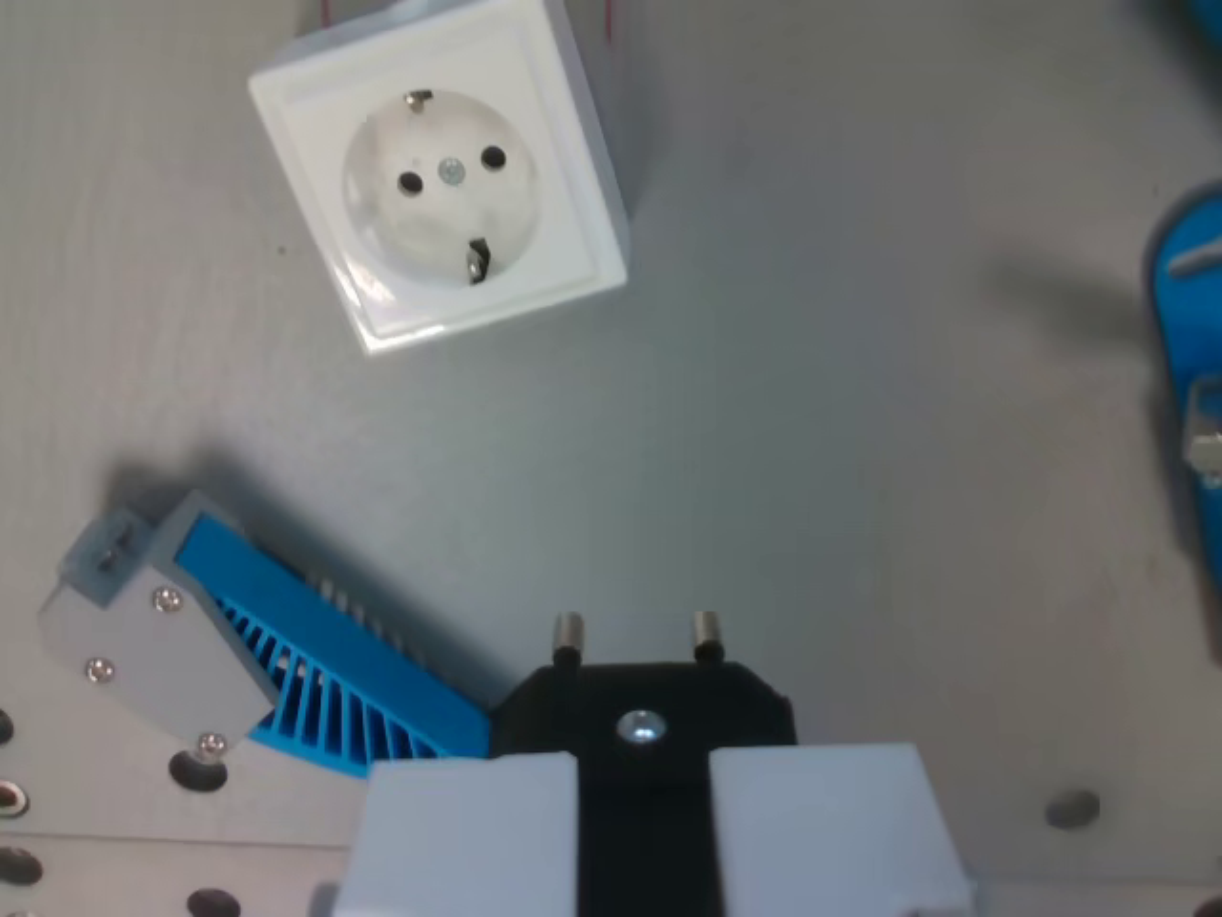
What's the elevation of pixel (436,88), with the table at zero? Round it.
5 centimetres

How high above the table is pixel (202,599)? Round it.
4 centimetres

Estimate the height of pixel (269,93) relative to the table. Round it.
5 centimetres

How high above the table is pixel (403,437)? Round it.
0 centimetres

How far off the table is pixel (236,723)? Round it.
4 centimetres

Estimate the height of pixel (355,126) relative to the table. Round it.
5 centimetres

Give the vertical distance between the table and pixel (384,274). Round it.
5 centimetres

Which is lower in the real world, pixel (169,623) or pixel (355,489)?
Pixel (355,489)

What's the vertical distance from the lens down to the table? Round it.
29 centimetres

